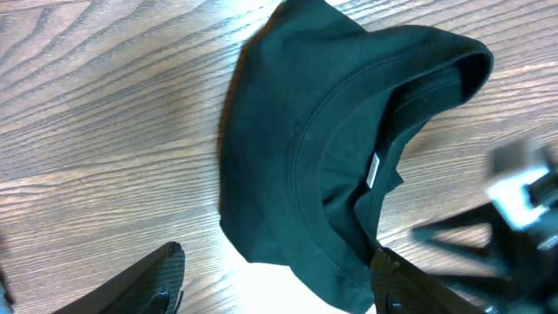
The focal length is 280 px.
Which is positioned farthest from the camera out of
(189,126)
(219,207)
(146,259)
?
(219,207)

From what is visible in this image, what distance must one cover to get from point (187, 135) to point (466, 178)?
318mm

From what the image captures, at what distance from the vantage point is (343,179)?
27.5 cm

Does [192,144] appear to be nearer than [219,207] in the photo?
Yes

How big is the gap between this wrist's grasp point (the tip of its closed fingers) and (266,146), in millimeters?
151

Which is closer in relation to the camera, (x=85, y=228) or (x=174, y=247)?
(x=174, y=247)

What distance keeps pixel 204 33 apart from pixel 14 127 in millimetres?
174

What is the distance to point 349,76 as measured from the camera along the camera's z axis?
0.221 m

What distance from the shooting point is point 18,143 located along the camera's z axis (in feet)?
0.772

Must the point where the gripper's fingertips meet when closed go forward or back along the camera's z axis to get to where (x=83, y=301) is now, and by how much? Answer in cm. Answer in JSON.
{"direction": "back", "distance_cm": 3.8}

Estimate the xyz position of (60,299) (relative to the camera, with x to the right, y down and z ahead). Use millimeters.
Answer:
(-238, 154, 304)

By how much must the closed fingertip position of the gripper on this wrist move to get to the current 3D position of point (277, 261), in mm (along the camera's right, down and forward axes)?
(-2, 81, 217)

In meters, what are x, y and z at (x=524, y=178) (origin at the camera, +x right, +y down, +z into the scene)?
(0.137, 0.012, 0.157)

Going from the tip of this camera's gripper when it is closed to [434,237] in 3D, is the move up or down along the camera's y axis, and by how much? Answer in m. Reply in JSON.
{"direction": "down", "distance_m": 0.039}

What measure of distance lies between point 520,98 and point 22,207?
1.674ft

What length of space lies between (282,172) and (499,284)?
164mm

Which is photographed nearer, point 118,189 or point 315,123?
point 315,123

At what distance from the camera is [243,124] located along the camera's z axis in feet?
0.803

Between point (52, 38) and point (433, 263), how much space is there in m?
0.479

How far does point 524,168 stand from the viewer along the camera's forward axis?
0.161 m

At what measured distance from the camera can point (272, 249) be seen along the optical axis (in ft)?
0.939

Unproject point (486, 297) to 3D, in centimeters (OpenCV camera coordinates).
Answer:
(12.7, 8.7, 17.3)

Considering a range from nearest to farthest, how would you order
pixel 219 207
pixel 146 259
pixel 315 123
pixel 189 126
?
pixel 146 259 → pixel 315 123 → pixel 189 126 → pixel 219 207

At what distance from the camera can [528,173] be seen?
0.158m

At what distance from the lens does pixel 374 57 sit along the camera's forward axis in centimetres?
22.2

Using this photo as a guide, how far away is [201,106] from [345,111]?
0.124 m

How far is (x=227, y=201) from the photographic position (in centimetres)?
28.4
